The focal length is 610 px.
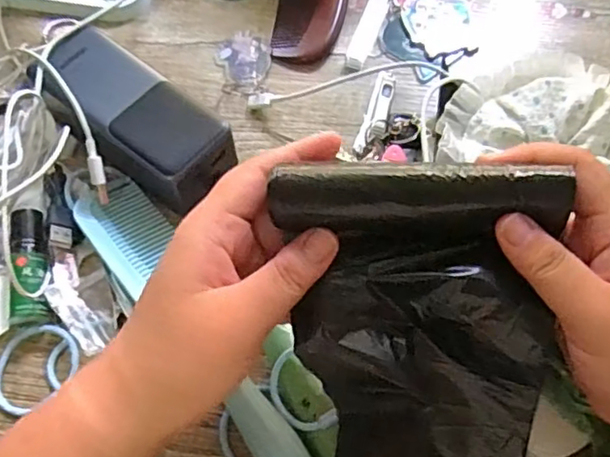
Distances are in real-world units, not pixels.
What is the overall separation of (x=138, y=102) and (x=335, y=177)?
170mm

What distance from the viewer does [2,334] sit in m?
0.35

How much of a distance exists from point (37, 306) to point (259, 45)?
0.23 meters

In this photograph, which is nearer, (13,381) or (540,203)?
(540,203)

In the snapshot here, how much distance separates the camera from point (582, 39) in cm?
44.4

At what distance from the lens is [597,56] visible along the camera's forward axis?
43.9 cm

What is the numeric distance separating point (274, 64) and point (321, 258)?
0.22 meters

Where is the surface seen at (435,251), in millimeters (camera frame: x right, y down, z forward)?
(57, 10, 261)

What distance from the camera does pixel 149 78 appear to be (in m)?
0.38

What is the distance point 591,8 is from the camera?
462 millimetres

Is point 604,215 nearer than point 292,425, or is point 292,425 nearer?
point 604,215

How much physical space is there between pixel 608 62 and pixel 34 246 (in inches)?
16.22

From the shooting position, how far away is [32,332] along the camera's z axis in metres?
0.35

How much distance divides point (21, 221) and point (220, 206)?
0.560 ft

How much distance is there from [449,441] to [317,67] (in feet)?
0.90

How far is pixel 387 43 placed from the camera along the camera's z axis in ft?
1.47

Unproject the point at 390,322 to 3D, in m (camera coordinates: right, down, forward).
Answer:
(0.039, 0.042, 0.270)

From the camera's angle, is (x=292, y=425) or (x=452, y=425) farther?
(x=292, y=425)

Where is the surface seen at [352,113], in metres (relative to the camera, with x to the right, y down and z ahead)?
(0.035, -0.081, 0.424)

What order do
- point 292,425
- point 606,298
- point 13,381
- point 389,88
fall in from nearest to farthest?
point 606,298
point 292,425
point 13,381
point 389,88

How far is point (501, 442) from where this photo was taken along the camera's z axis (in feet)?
0.92

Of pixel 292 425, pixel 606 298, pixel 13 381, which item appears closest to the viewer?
pixel 606 298

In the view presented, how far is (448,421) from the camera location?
0.28m
